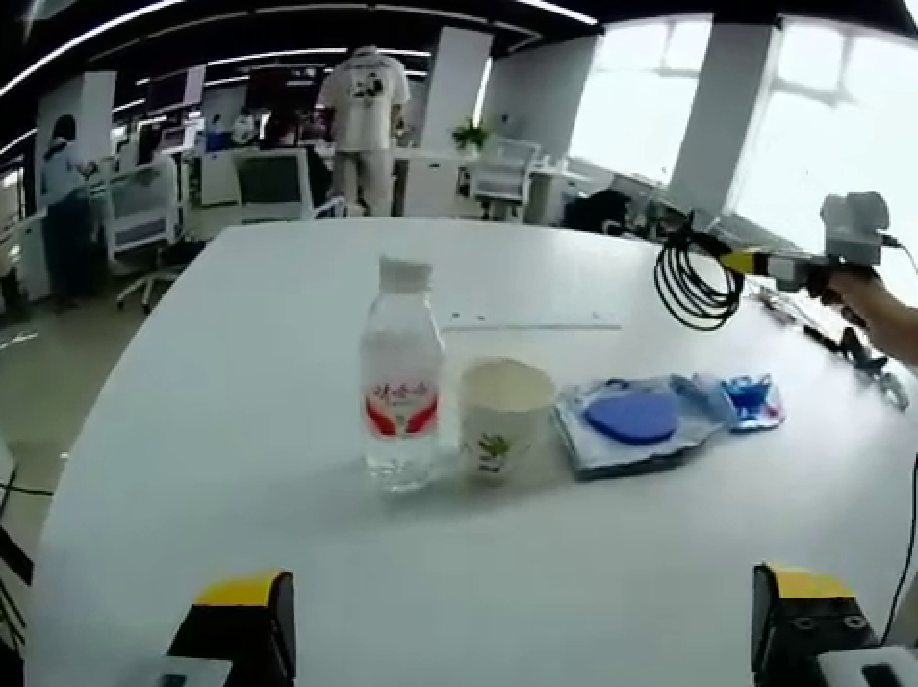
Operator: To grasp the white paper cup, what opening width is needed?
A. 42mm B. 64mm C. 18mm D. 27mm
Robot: B. 64mm
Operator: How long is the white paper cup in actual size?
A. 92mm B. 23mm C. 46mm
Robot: A. 92mm
